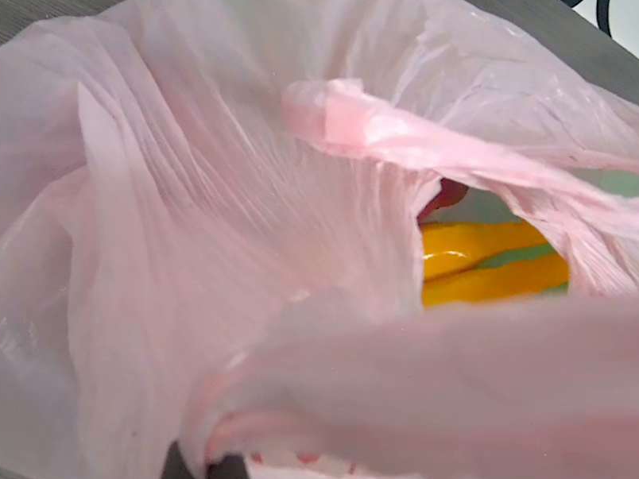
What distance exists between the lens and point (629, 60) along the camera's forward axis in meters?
0.69

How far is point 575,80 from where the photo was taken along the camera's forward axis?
0.20 metres

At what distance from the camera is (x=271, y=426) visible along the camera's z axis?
98 mm

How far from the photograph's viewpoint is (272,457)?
10.0 cm

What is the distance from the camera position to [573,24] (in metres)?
0.64

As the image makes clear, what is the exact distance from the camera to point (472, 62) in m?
0.19
